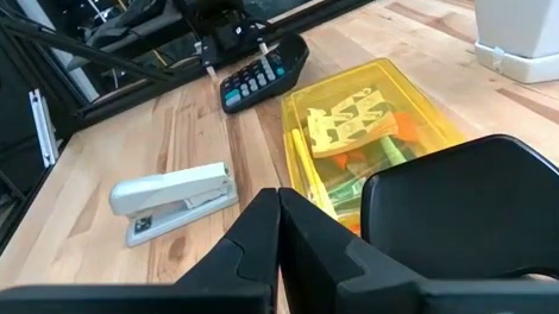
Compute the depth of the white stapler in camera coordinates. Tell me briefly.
37 centimetres or so.
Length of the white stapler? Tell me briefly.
I'd say 11 centimetres.
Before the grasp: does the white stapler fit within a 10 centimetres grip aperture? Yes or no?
yes
